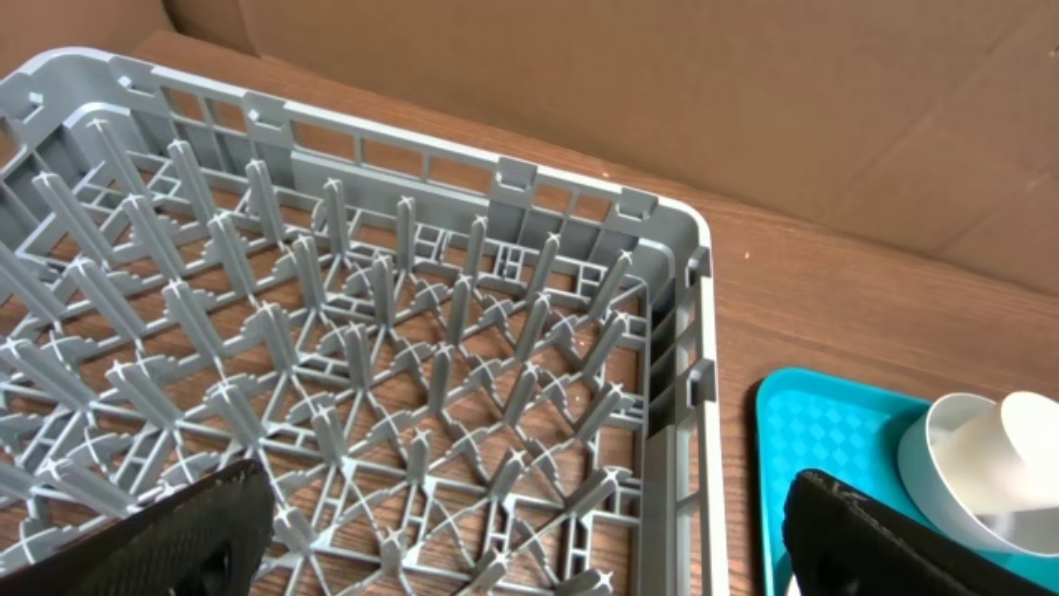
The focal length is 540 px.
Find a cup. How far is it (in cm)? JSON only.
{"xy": [998, 454], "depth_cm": 36.8}
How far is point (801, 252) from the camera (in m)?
0.565
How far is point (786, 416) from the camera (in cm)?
44.3
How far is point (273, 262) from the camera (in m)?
0.425
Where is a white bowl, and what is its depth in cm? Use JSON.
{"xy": [1023, 530], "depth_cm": 39.4}
